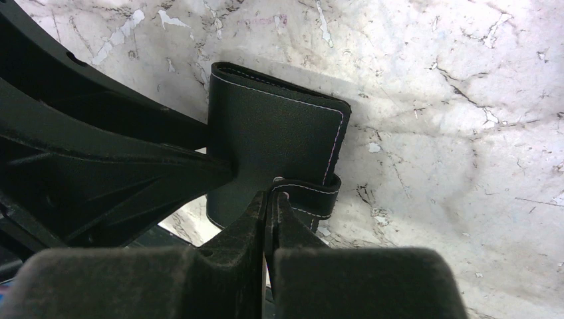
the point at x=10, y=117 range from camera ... 3.2 inches
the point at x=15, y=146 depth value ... 3.6 inches
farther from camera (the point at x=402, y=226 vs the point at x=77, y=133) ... the point at x=402, y=226
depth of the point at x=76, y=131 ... 4.0 inches
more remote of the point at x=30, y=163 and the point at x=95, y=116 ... the point at x=95, y=116
